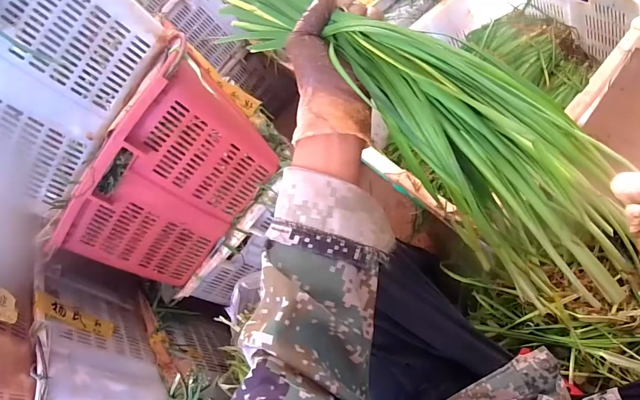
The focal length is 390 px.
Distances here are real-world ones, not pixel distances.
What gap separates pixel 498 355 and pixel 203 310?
0.87m

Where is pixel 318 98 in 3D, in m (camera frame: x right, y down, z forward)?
(-0.003, -0.086, 0.321)

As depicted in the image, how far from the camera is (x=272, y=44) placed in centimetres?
36.7

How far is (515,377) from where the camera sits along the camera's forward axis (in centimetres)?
36.9

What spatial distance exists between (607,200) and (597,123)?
432 mm

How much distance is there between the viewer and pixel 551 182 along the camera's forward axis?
0.25 meters

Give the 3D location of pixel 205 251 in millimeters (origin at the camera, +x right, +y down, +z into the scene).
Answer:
(-263, 109, 844)

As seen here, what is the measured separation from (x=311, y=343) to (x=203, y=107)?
49.9 centimetres

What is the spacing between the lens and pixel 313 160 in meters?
0.33

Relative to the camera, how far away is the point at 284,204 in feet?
1.08

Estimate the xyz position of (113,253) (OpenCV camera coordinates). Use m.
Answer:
(-0.429, 0.091, 0.700)

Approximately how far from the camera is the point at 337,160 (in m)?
0.33

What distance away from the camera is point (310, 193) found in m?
0.32

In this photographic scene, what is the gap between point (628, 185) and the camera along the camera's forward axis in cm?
19.0

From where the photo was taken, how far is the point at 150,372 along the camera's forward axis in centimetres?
71.1
